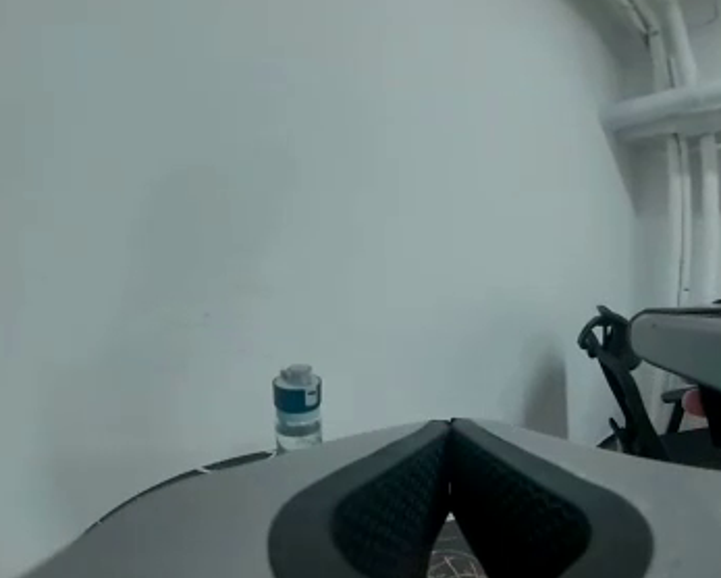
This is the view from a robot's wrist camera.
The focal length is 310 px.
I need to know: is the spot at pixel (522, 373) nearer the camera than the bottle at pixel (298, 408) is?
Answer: No.
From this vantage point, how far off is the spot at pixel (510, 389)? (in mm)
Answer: 1106 millimetres.
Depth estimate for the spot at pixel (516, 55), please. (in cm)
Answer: 95.2 centimetres.
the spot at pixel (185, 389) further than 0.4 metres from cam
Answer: Yes.
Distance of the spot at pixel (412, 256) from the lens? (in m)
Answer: 0.888 metres.
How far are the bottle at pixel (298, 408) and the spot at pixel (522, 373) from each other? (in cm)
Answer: 101.0 centimetres.
